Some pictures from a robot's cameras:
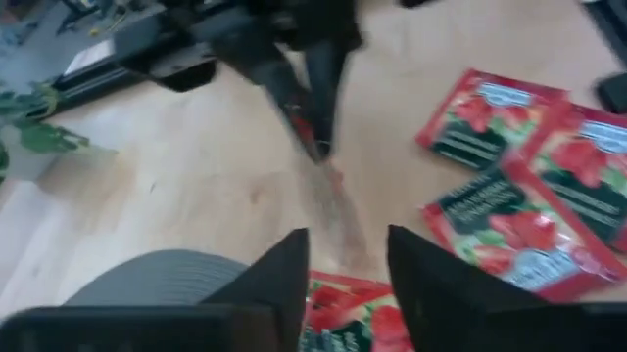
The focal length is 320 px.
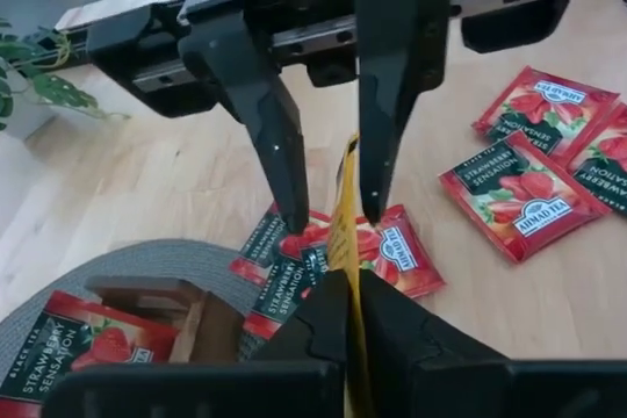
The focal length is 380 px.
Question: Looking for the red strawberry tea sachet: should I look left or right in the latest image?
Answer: right

